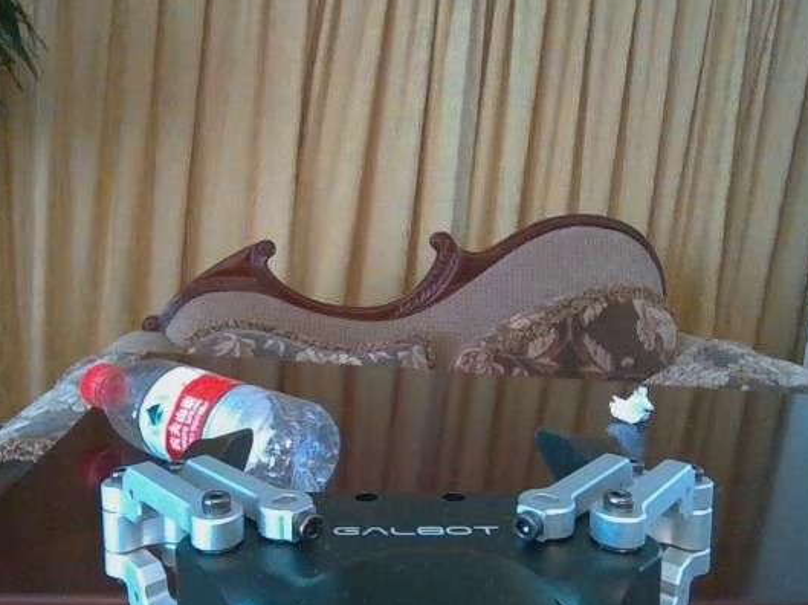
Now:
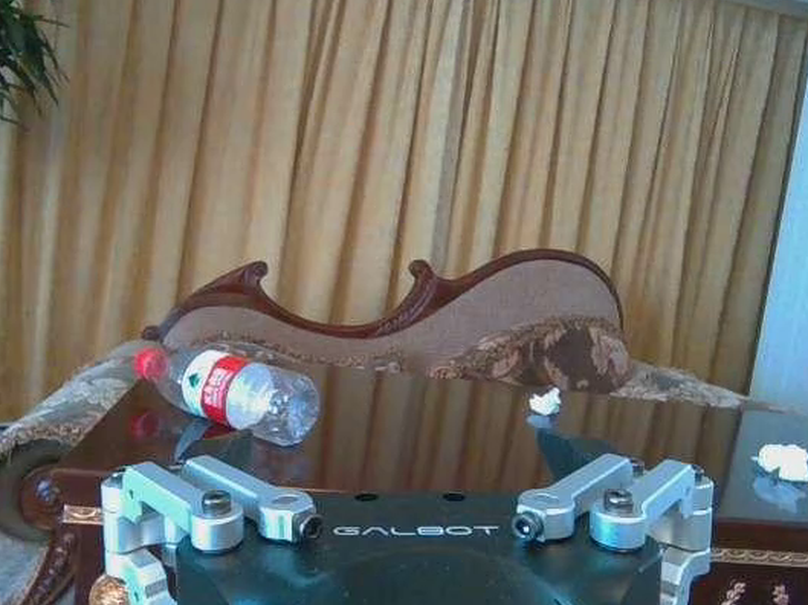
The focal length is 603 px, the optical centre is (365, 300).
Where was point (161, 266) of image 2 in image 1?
[162, 250]
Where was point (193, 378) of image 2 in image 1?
[153, 411]
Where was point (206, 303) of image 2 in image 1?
[210, 288]
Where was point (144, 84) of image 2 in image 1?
[133, 53]
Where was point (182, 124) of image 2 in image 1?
[177, 95]
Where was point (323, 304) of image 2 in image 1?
[337, 285]
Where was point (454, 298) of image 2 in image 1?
[480, 272]
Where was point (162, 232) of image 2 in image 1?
[162, 214]
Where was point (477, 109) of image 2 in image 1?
[496, 64]
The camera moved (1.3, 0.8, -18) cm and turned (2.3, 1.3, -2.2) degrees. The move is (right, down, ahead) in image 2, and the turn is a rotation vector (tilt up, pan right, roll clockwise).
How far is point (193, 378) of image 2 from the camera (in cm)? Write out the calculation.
Same point in image 1: (153, 411)
Lens distortion: small
With the camera's turn undone = (153, 411) rotated by (-2.3, -1.3, 2.2) degrees = (131, 429)
Shift in x = 131 - 193 = -62 px
Pixels from centre = 131 - 365 = -234 px
Depth = (focal length * move right - pixels from centre * move ahead) / shift = (603 * 1.3 - (-234) * (-18)) / (-62) = (783.9 - 4212) / (-62) = -3428.1 / (-62) = 55.3 cm
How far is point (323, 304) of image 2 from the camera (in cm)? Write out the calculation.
Same point in image 1: (337, 285)
Lens distortion: small
With the camera's turn undone = (337, 285) rotated by (-2.3, -1.3, 2.2) degrees = (323, 308)
Shift in y = 308 - 304 = 4 px, too small to triangulate
Depth by eye ~ 260.5 cm
